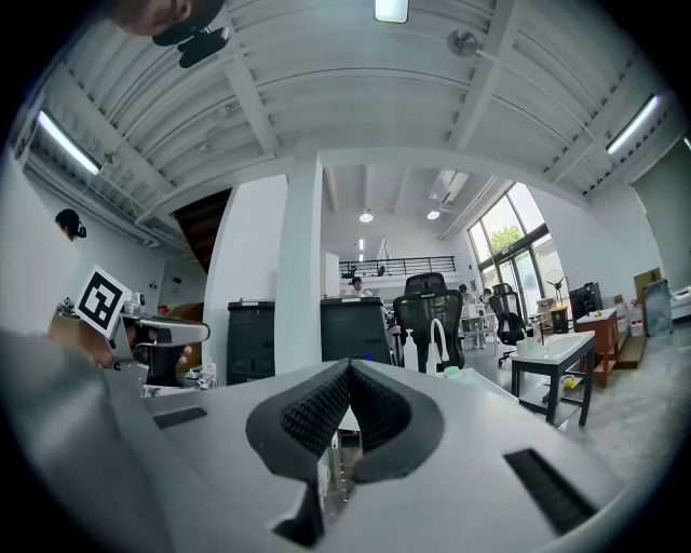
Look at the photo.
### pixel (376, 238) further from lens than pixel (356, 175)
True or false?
true

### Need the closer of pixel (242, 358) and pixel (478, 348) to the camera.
pixel (242, 358)

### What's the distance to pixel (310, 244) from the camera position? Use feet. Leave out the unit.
3.3

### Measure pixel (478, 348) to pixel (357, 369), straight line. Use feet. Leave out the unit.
15.5

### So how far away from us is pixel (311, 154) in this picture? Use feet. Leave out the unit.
4.1

